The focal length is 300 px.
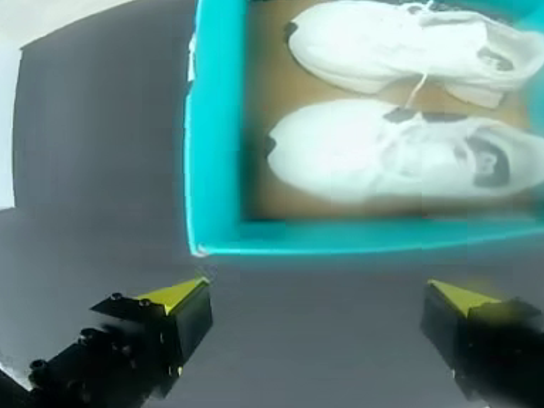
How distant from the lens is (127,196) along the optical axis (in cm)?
36.3

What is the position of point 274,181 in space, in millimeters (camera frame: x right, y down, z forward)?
(3, -25, 333)

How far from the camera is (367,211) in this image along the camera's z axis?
317 millimetres

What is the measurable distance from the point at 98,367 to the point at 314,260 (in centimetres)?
30.4

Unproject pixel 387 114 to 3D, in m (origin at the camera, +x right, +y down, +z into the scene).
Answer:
(0.106, -0.083, 0.255)

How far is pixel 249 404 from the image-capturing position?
37.2cm

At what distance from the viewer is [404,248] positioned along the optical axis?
0.181 metres

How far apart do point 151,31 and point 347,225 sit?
0.359 meters

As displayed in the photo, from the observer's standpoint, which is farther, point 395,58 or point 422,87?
point 422,87

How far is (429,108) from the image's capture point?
30.8cm

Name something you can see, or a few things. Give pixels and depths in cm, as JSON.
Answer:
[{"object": "shoes", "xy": [411, 157], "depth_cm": 23.4}]

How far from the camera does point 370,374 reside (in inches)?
13.83

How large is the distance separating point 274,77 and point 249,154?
93 mm

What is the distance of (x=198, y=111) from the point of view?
19.7 centimetres

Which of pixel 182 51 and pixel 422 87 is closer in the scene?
pixel 422 87

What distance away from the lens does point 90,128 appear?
0.364 meters

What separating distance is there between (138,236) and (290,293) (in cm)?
20.6

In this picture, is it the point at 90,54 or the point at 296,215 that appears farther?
the point at 90,54
